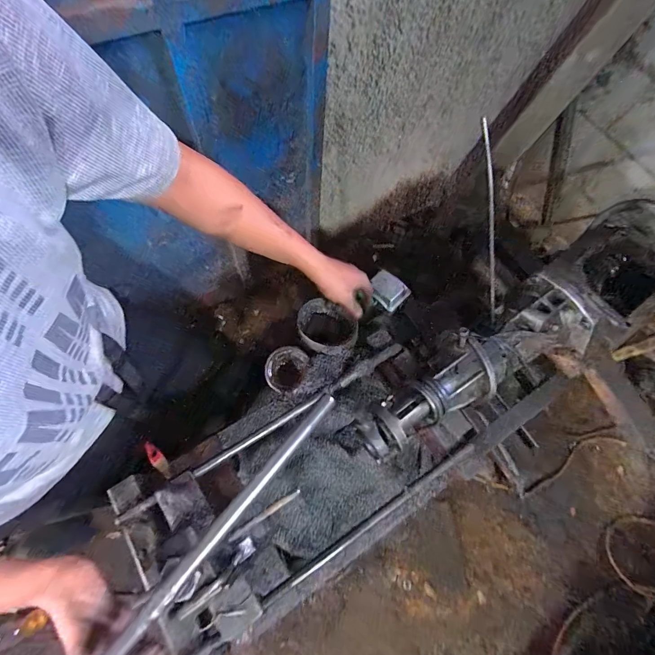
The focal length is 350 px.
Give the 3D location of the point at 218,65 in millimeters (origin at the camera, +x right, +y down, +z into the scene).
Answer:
(-220, -526, 698)

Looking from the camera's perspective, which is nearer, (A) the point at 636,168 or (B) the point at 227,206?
(B) the point at 227,206

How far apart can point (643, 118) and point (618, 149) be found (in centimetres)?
12.2

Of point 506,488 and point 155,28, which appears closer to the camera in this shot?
point 155,28

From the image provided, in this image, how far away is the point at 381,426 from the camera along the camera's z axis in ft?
1.722

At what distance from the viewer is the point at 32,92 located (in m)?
0.216

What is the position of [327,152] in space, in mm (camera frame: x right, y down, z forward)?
(-1, -538, 1065)

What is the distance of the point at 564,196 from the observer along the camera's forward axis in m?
1.463

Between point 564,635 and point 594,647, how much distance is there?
0.241 feet

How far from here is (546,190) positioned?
1512 millimetres

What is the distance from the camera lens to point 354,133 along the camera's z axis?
1.038m

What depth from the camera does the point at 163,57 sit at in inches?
24.84

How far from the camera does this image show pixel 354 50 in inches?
32.59

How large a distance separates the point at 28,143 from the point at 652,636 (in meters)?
1.678

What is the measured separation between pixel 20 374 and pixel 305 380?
15.61 inches

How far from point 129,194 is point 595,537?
161.8cm

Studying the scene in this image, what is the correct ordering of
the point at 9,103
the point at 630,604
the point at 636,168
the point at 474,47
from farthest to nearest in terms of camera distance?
the point at 636,168 → the point at 630,604 → the point at 474,47 → the point at 9,103

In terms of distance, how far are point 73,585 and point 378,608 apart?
3.418ft

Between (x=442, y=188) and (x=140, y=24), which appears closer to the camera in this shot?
(x=140, y=24)

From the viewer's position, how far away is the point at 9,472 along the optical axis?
30.3 centimetres

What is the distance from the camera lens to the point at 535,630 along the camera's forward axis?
3.501ft

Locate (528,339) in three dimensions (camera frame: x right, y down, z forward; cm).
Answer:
(33.4, 2.0, 57.6)

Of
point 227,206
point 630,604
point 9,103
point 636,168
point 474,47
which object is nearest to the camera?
point 9,103
